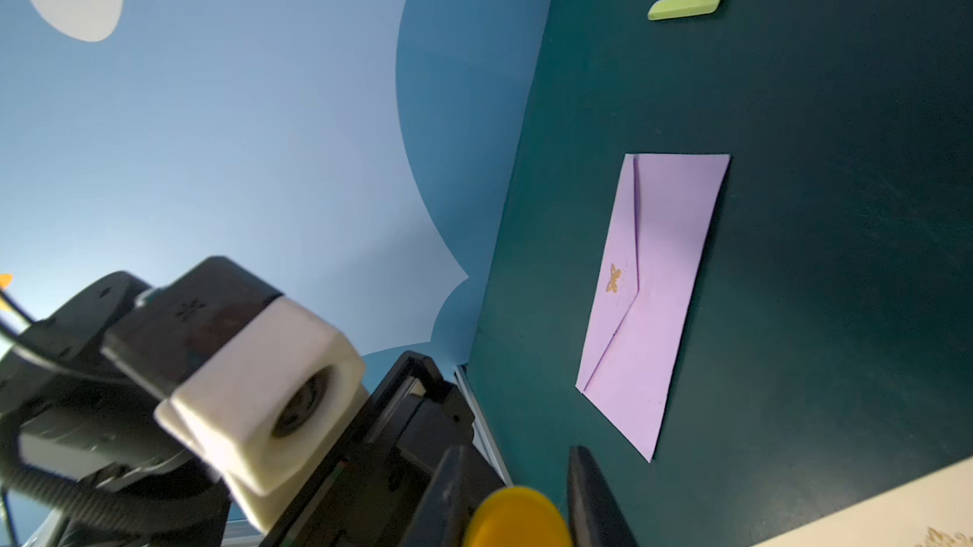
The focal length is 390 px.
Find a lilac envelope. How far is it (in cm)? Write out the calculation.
Location: (667, 190)
Edge pixels: (609, 420), (677, 155)
Size in the image = sqrt((677 - 609)^2 + (420 - 155)^2) = 274 px
Physical size: about 21.6 cm
Depth = focal length * physical size / size in the image = 390 * 21.6 / 274 = 30.7 cm
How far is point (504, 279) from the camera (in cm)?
58.8
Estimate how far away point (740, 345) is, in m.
0.249
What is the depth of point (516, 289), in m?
0.547
